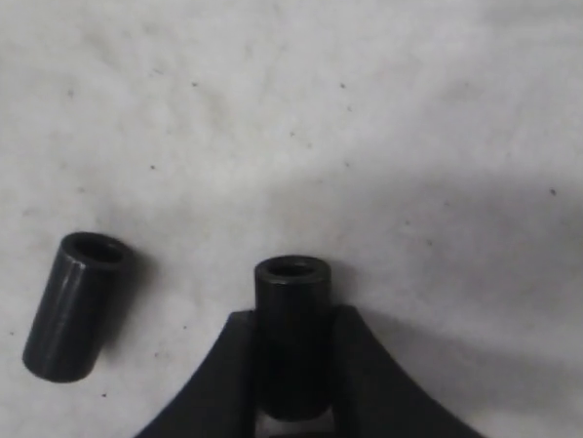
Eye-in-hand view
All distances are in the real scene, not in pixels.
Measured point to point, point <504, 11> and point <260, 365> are 9.0 cm apart.
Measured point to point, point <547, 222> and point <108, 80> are 10.6 cm apart.
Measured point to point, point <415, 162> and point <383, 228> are 1.7 cm apart.
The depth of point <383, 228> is 11.2 cm.
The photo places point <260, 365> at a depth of 10.6 cm.
